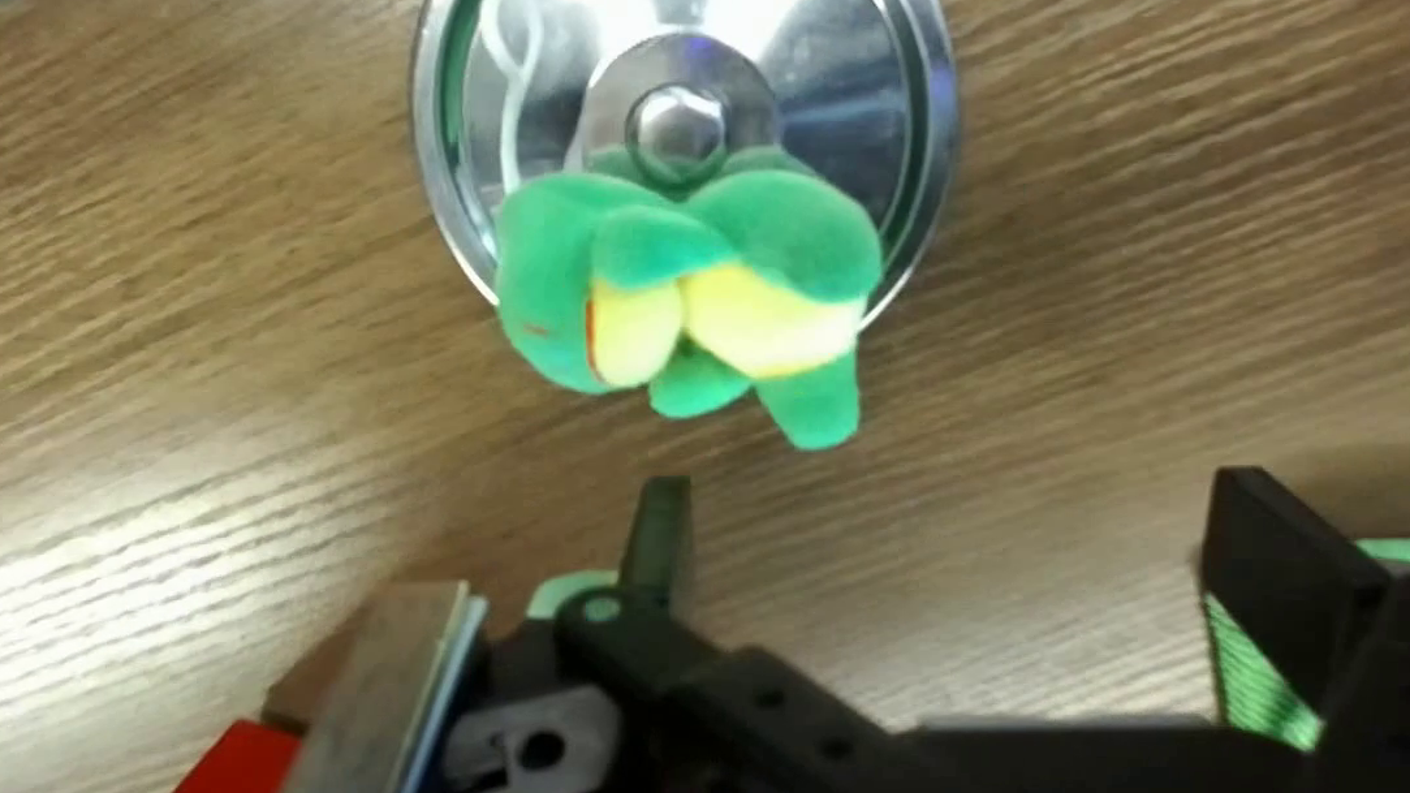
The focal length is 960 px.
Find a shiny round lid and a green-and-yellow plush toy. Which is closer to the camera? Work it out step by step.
Shiny round lid: at (846, 85), depth ≈ 16.4 cm
Green-and-yellow plush toy: at (744, 304), depth ≈ 13.8 cm
Compare the depths: 13.8 < 16.4
Closer: green-and-yellow plush toy
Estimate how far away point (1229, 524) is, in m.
0.151
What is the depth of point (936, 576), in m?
0.199
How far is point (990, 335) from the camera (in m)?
0.181
